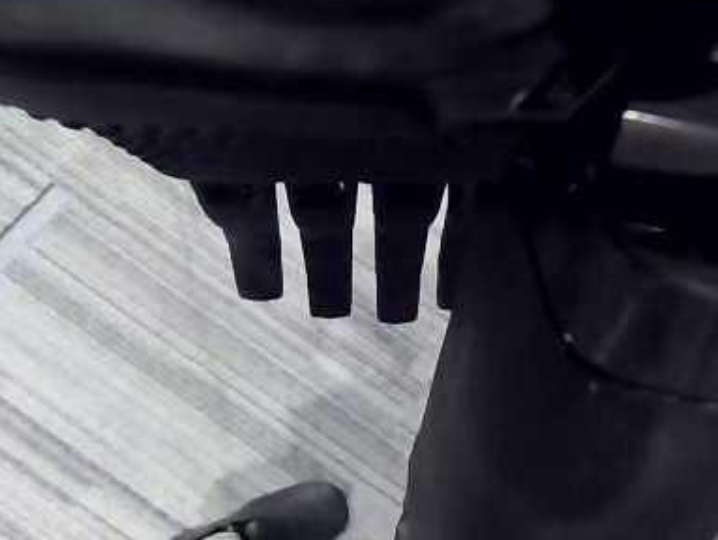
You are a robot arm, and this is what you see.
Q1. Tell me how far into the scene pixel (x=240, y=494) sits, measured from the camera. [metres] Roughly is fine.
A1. About 0.62 metres from the camera.

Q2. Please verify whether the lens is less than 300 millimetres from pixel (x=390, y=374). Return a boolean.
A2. False

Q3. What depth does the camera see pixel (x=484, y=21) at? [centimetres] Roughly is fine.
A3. The depth is 5 centimetres.

